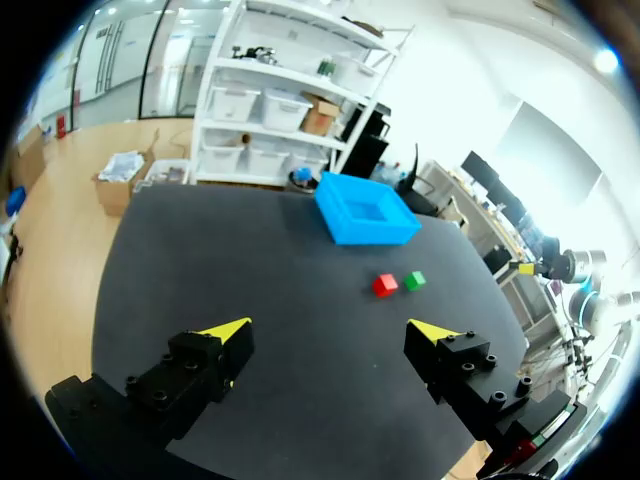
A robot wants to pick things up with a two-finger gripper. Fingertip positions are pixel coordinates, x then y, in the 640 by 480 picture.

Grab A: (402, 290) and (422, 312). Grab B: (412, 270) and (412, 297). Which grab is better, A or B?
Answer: B

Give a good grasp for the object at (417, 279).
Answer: [[402, 272], [421, 293]]

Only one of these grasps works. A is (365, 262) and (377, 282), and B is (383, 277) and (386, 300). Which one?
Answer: B

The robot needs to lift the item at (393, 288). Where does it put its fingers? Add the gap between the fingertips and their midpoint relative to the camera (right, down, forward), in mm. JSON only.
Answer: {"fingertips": [[372, 275], [393, 298]], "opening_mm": 60, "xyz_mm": [103, 81, 388]}

